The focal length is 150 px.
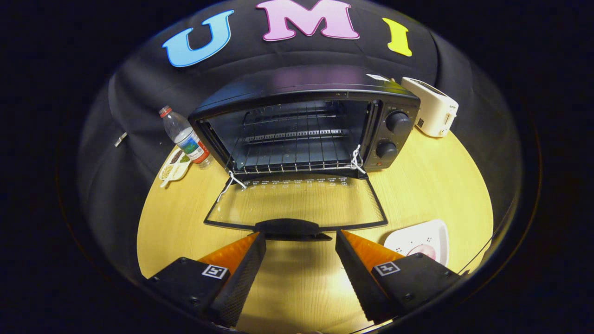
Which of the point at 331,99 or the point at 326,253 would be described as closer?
the point at 331,99

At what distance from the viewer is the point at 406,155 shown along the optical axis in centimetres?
29.7

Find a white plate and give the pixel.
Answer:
(417,236)

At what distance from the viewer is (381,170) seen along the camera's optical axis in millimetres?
280

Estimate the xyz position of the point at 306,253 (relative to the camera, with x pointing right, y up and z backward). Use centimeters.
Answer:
(0.8, -15.7, -20.4)

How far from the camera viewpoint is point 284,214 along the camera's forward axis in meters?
0.24

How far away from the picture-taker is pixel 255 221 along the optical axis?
23.8 centimetres

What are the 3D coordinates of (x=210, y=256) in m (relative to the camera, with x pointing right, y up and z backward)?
(-0.073, -0.081, -0.082)

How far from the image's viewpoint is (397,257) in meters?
0.07

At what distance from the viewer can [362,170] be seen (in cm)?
23.8

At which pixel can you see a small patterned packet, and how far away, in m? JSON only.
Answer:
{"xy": [173, 167], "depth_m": 0.335}

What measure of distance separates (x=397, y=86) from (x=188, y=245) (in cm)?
50.6

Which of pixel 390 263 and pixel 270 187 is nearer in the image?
pixel 390 263

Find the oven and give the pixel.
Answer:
(301,125)

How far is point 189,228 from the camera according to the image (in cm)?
22.8

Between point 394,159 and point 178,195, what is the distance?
1.625 ft

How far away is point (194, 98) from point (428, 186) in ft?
2.96

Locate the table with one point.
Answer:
[431,185]

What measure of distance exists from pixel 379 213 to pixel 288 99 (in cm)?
25.2

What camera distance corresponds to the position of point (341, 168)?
0.812ft
